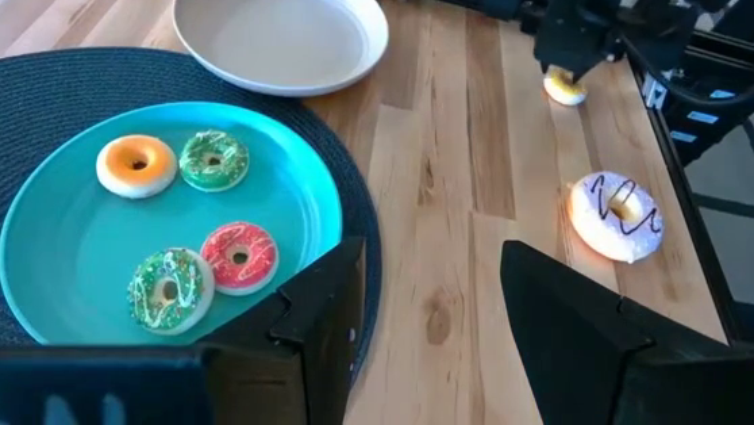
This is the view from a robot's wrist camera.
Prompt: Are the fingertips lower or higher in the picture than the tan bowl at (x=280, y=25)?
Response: Lower

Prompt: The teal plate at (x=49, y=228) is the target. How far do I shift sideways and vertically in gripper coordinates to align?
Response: Left: 9.3 in and down: 2.5 in

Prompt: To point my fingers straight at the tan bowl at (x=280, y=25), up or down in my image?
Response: Up

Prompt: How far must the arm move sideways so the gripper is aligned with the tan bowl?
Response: Left: 5.5 in

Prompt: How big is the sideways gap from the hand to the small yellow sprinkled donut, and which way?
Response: Right: 6.6 in

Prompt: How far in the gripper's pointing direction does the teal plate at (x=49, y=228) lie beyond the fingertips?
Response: 6.0 in

